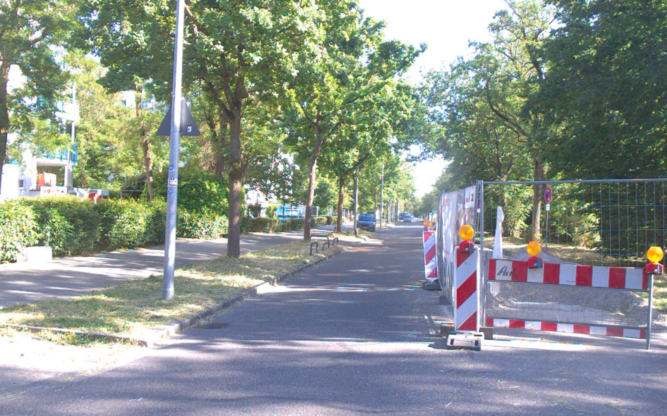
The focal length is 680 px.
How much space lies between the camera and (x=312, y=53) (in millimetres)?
15819

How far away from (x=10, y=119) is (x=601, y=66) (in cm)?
1970

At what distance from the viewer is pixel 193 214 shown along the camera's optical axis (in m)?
31.8

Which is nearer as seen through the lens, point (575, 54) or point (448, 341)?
point (448, 341)

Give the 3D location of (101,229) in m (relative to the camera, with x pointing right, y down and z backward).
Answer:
(-7.17, 0.64, -20.98)

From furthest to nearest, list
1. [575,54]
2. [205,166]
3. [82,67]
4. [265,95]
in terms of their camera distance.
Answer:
[205,166] → [82,67] → [265,95] → [575,54]

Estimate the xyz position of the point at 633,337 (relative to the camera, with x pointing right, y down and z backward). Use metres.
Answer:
(4.06, 1.67, -9.29)

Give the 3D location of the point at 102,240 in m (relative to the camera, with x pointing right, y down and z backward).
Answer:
(-7.32, 1.00, -21.54)

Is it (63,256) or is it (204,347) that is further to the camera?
(63,256)

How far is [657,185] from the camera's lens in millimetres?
20033

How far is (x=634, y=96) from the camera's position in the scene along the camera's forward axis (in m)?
16.8

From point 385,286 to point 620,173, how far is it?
948 centimetres

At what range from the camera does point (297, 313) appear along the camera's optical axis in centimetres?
1142

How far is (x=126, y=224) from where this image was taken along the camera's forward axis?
871 inches

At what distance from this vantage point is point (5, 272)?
14.8m

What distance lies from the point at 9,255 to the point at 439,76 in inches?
1347

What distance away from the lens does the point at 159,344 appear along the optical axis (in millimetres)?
8697

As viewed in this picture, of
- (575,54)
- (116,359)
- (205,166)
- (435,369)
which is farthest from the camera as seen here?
(205,166)

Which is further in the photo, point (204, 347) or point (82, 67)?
point (82, 67)

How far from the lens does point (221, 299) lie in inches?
477

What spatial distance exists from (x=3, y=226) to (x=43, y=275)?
207 centimetres

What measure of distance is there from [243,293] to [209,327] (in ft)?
9.89

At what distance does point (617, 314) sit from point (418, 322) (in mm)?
3798
